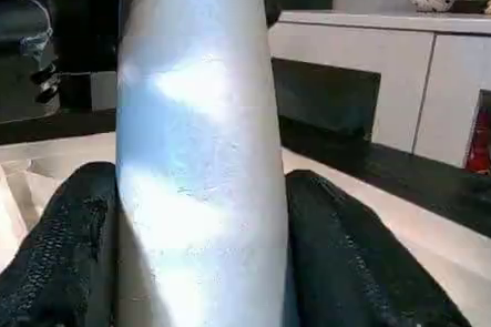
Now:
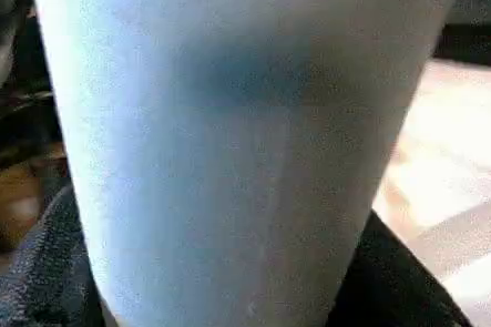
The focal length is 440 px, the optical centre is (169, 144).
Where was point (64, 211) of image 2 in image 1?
on the gripper
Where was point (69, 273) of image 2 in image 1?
on the gripper
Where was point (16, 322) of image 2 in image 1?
on the gripper
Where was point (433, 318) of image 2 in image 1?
on the gripper
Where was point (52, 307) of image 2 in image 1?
on the gripper
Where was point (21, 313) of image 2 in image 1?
on the gripper
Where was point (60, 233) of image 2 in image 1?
on the gripper
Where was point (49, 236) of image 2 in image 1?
on the gripper
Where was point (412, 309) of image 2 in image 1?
on the gripper
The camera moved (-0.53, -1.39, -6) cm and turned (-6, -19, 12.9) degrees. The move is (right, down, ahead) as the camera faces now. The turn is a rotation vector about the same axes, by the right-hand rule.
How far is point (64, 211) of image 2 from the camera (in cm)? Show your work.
In image 1: it moves with the camera, so can't triangulate
Estimated depth ≈ 8.6 cm
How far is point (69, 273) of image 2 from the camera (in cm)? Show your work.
In image 1: it moves with the camera, so can't triangulate
Estimated depth ≈ 7.4 cm
